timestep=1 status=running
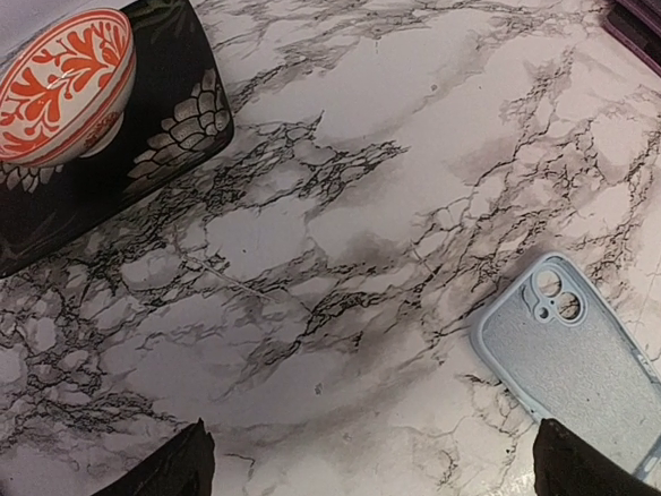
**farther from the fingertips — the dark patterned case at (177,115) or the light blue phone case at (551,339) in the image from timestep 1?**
the dark patterned case

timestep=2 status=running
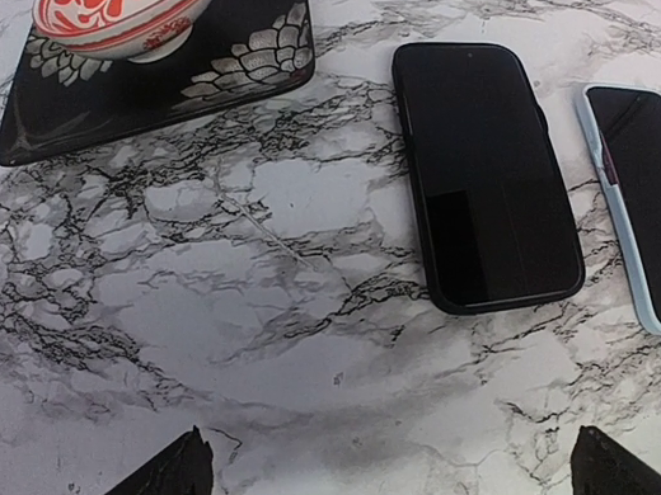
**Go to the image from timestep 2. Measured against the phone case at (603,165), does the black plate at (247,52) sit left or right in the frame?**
left

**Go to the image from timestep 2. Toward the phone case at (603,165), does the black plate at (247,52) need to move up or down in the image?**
down

